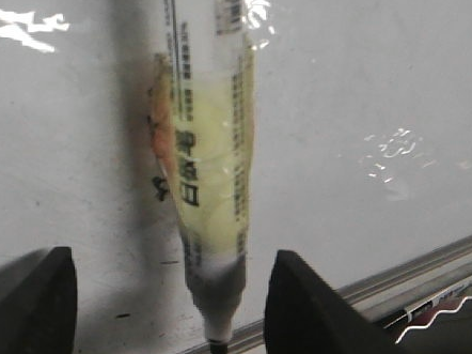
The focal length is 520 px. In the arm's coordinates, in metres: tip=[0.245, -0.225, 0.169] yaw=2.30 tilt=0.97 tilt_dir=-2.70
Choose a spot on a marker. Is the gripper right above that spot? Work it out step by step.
Marker: at (208, 116)
Where the gripper would land: (138, 309)
Error right in the image ≈ -0.006 m (measured parallel to the ground, though from here the point appears right of the landing spot)
Error up in the image ≈ 0.024 m
Image right, in the arm's axes = (cos(yaw), sin(yaw)) = (cos(2.30), sin(2.30)) = (-0.666, 0.746)
Image up, in the arm's axes = (-sin(yaw), cos(yaw)) = (-0.746, -0.666)
Move = error right · image right + error up · image up = -0.006 · (-0.666, 0.746) + 0.024 · (-0.746, -0.666) = (-0.014, -0.020) m
Goal = tip + move = (0.245, -0.225) + (-0.014, -0.020) = (0.231, -0.245) m
Distance to move = √((-0.014)² + (-0.020)²) = 0.024 m
Lined up (within 0.02 m)? 0.024 ≥ 0.02, so no
